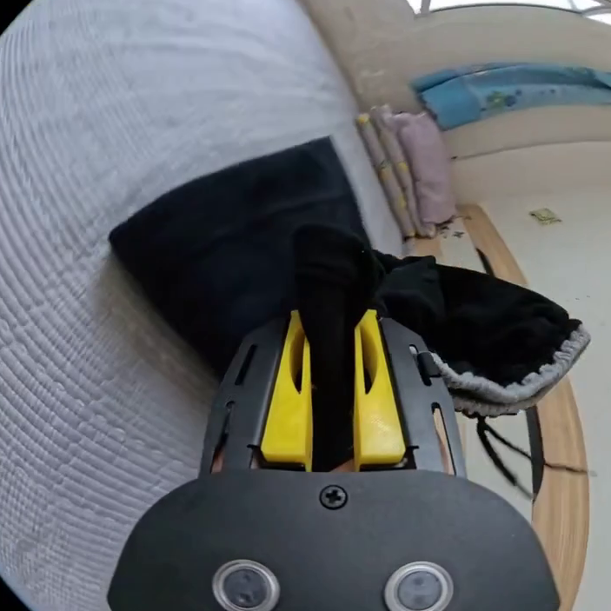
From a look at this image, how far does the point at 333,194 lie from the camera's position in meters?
0.403

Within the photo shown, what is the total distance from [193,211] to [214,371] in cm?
17.9

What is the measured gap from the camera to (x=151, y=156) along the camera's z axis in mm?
248

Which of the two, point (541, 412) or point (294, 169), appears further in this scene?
point (541, 412)

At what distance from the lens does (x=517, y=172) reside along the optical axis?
1270 millimetres

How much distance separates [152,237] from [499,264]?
4.824 ft

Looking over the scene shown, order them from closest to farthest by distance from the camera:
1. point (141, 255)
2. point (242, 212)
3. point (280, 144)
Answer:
point (141, 255)
point (242, 212)
point (280, 144)

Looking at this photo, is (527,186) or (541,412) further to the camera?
(527,186)

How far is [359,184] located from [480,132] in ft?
4.431

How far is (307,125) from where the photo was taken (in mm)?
638

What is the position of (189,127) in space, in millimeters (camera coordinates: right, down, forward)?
(-187, -268, 298)

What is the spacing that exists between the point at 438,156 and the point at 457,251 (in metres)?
0.649

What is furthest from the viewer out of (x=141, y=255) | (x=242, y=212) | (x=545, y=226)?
(x=545, y=226)

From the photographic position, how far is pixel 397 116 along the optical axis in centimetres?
113.9

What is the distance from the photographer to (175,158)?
278 mm

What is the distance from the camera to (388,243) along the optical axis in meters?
1.086

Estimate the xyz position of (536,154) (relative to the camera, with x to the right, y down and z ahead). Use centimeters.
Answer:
(170.6, -118.8, 108.8)

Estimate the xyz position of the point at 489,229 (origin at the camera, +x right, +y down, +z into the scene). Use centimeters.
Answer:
(121.3, -52.5, 128.4)

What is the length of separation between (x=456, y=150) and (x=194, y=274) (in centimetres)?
210.0

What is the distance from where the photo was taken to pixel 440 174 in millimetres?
1287

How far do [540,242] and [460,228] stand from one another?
55.1 centimetres

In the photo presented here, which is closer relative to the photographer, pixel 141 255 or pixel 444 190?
pixel 141 255

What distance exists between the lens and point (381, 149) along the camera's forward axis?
46.90 inches
